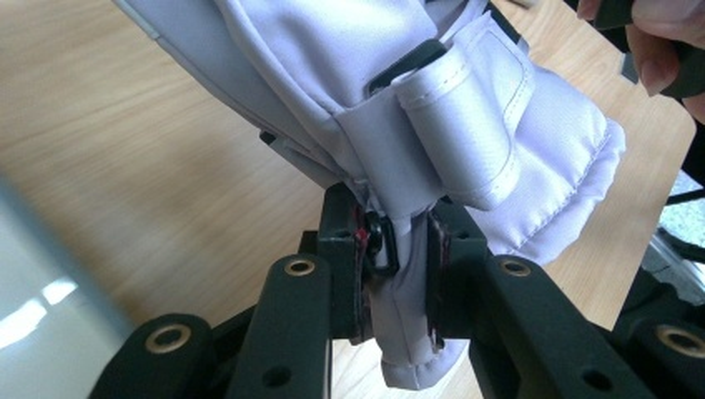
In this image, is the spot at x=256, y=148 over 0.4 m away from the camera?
no

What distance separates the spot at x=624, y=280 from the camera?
0.280 m

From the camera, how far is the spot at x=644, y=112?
0.376 m

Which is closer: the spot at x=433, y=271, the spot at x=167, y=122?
the spot at x=433, y=271

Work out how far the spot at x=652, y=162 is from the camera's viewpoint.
0.348 m

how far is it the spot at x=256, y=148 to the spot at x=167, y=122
0.057 m

